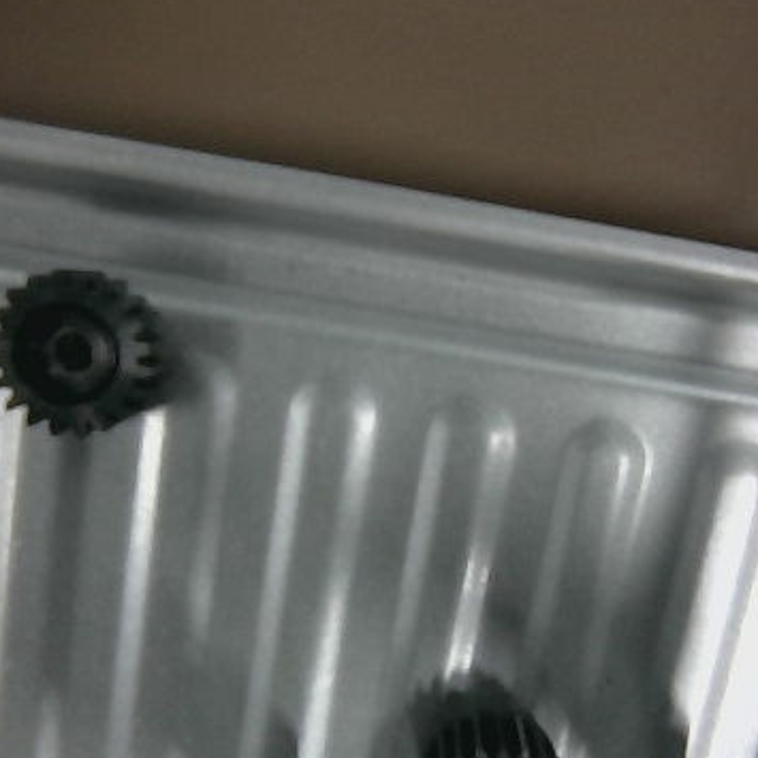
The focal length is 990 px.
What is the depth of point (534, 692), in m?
0.153
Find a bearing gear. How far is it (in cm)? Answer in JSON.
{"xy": [80, 357], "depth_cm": 12.9}
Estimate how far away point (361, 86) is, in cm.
13.6
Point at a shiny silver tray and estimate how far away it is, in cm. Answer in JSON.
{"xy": [752, 513], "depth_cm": 14.8}
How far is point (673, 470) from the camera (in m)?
0.146
